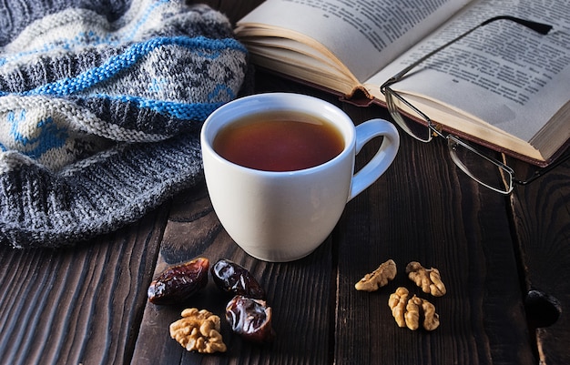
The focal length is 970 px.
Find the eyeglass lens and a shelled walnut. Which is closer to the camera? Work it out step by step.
Eyeglass lens: pixel (480, 167), depth ≈ 59.5 cm
Shelled walnut: pixel (198, 331), depth ≈ 47.7 cm
Compare the depths: 47.7 < 59.5
Closer to the camera: shelled walnut
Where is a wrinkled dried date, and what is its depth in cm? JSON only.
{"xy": [179, 282], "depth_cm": 49.4}
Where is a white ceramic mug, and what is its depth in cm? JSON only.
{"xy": [296, 193], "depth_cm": 48.0}
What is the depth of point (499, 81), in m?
0.626
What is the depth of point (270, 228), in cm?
49.8
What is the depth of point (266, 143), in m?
0.511
